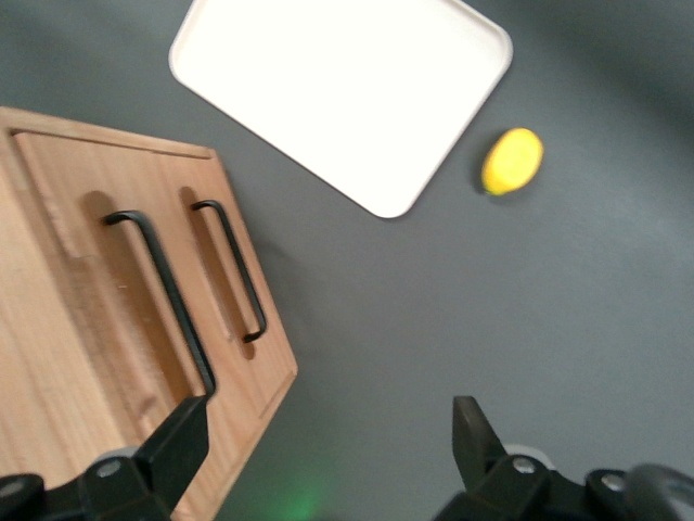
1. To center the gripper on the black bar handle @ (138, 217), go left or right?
Left.
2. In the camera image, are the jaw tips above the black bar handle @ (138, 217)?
No.
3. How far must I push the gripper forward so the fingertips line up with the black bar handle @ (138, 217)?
0.169 m.
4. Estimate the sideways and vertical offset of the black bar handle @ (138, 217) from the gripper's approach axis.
0.153 m left / 0.065 m up.
